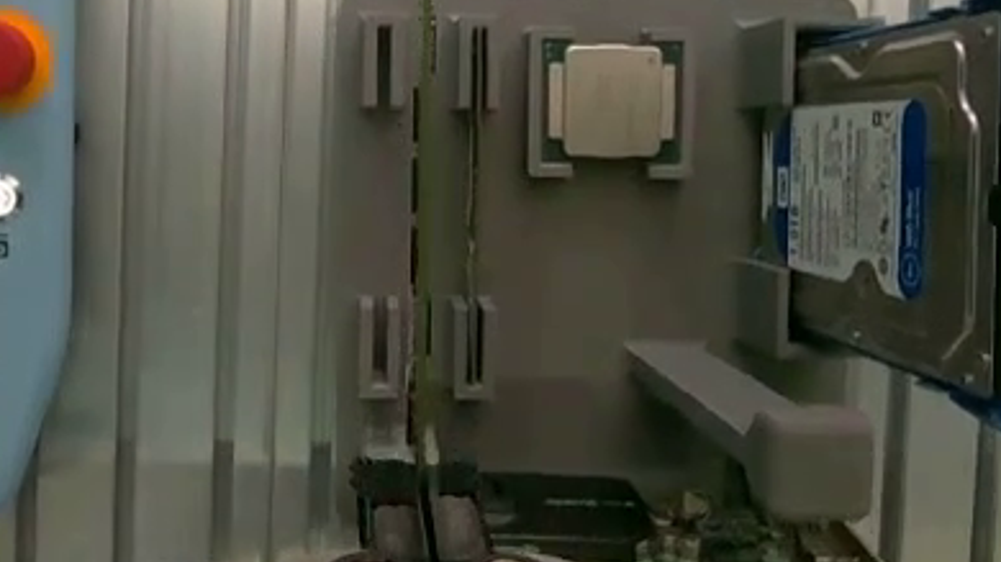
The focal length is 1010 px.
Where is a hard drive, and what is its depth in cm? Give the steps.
Pixel: (927, 139)
Endpoints: (910, 369), (945, 14)
Span in pixels = √((945 − 910)² + (369 − 14)²) = 357 px
Physical span ≈ 10.4 cm
Distance = focal length × physical span ÷ span in pixels = 1010 × 10.4 ÷ 357 = 29.4 cm
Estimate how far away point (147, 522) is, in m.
0.411
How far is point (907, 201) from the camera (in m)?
0.297
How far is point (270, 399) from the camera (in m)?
0.411
